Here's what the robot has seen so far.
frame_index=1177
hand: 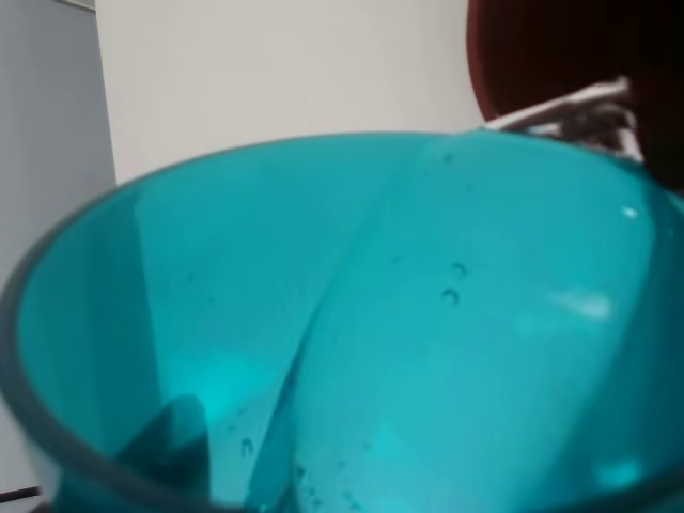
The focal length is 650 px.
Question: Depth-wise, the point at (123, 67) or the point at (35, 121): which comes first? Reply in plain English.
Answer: The point at (123, 67) is in front.

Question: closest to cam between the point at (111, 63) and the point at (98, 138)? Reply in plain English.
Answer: Pretty sure it's the point at (111, 63).

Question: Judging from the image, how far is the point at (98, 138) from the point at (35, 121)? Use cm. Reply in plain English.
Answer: Somewhere around 5.9cm.

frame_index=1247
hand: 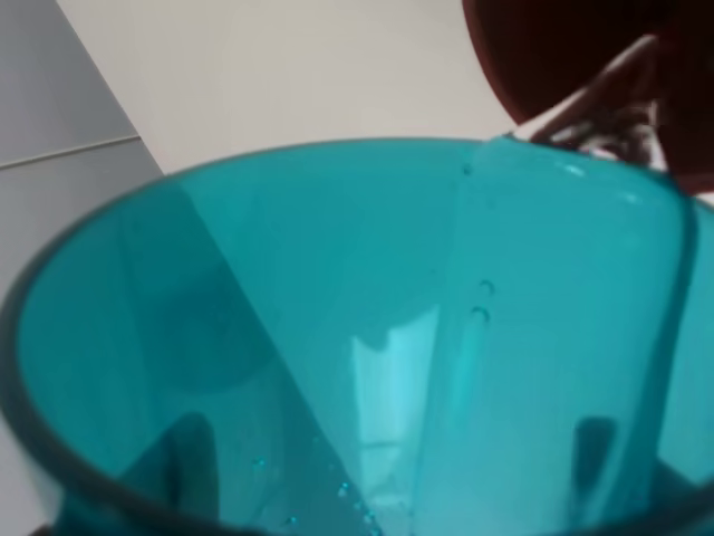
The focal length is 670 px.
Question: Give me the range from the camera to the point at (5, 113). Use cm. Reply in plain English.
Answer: Maybe 58.9cm.

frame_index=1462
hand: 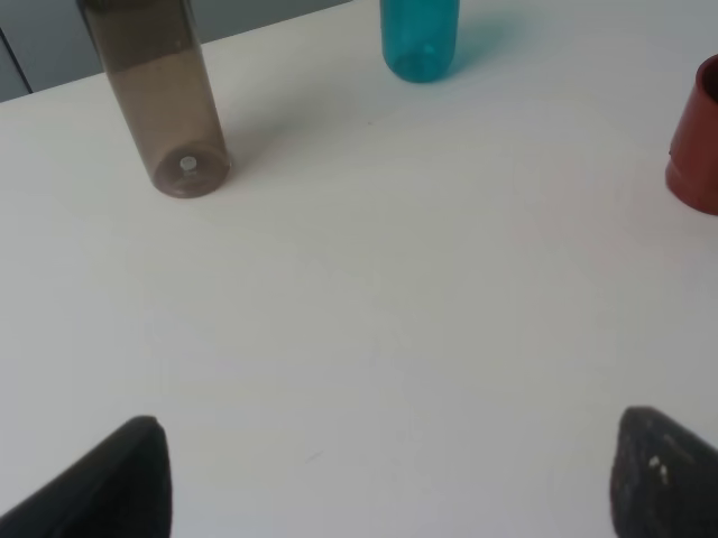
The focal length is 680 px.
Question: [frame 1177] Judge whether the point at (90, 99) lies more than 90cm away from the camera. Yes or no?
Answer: no

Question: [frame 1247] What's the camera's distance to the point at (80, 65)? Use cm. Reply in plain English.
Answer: 63.5cm, roughly.

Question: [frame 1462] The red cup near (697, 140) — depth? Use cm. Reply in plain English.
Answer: I'd estimate 47.5cm.

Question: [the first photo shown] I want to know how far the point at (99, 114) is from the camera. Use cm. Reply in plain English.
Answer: It's 63.3cm away.

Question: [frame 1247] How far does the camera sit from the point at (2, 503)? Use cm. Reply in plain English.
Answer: Depth: 47.2cm.

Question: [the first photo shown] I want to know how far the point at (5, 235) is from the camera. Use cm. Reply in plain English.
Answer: Depth: 54.7cm.

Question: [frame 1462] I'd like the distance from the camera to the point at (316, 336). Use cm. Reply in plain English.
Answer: I'd estimate 43.6cm.

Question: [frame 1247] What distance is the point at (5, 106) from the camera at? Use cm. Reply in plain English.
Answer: Depth: 59.1cm.

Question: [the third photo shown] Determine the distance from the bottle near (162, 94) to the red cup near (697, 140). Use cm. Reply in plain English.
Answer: Just about 36.5cm.

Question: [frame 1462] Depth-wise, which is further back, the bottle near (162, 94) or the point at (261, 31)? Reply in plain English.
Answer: The point at (261, 31).

